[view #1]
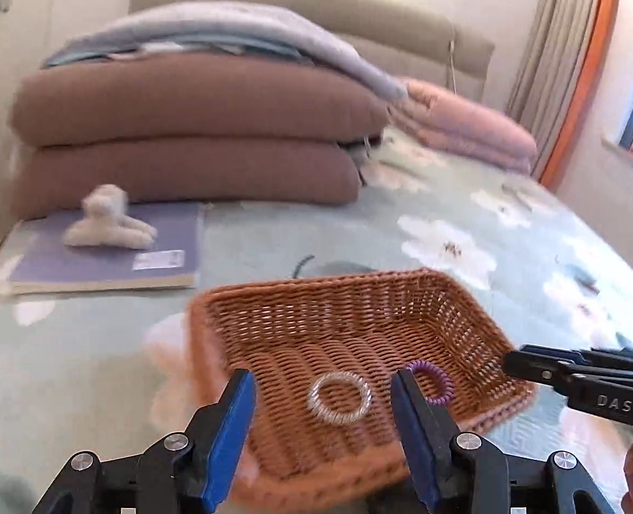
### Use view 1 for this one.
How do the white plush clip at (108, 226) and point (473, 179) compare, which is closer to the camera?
the white plush clip at (108, 226)

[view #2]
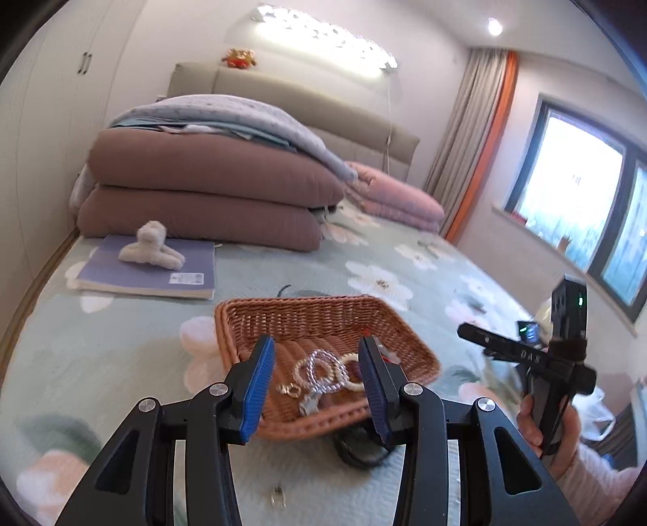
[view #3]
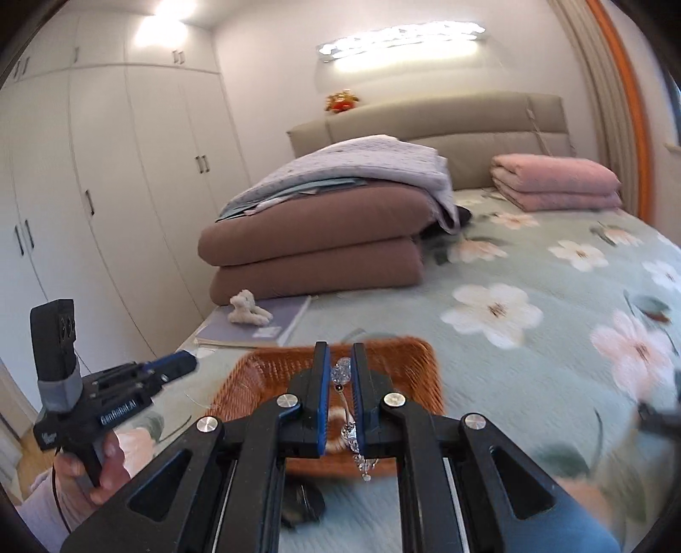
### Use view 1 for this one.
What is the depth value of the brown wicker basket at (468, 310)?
approx. 334 millimeters

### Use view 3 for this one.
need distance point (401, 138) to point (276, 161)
approx. 968 millimeters

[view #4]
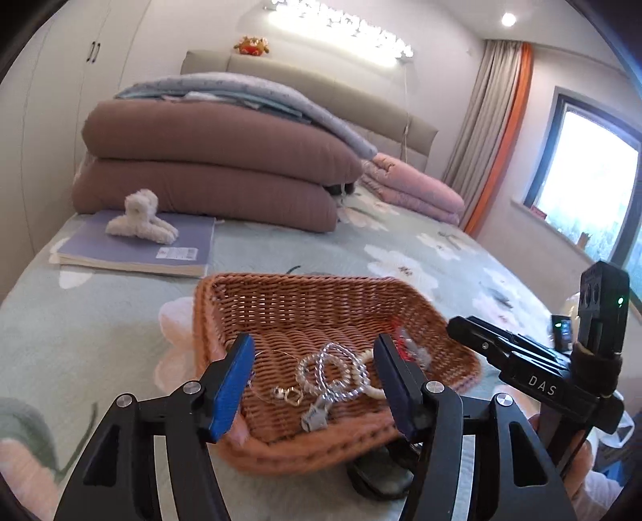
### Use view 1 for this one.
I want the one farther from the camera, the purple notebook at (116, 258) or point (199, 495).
the purple notebook at (116, 258)

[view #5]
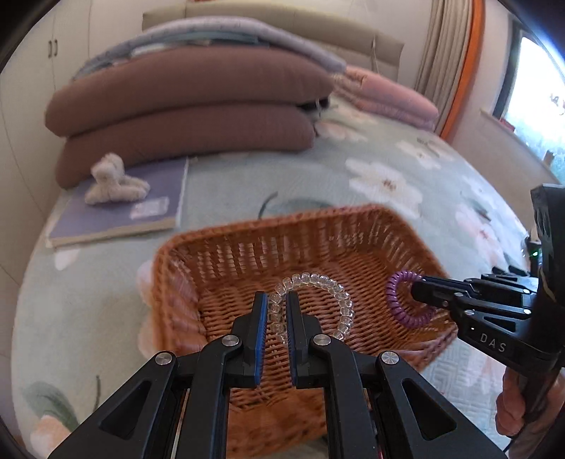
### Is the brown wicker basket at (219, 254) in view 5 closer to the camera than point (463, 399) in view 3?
yes

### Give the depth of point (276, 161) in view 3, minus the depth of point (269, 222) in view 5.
1596 millimeters

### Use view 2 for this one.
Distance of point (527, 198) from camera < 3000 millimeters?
yes

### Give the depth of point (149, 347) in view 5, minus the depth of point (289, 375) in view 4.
-48 millimeters

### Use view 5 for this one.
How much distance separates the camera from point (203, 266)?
approx. 209 millimeters

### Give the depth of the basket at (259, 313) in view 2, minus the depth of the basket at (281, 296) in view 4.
61 millimeters

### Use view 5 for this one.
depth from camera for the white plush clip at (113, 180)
approx. 256 millimeters

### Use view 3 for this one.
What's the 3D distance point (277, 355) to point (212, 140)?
approx. 1812 millimeters

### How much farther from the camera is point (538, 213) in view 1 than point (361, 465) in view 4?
727 millimeters

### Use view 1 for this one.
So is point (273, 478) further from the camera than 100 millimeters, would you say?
yes

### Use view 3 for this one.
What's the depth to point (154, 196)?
approx. 1110 millimeters

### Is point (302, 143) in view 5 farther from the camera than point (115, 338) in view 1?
yes

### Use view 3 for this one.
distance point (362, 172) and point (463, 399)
approx. 526 millimeters

